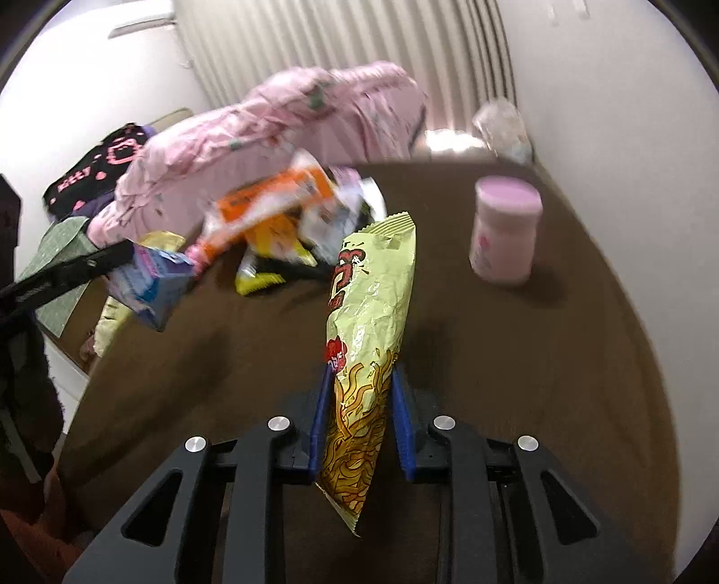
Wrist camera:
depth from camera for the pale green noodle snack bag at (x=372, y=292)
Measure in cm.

12.8 centimetres.

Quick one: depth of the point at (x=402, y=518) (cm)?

10.3 centimetres.

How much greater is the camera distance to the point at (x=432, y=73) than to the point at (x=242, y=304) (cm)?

129.4 centimetres.

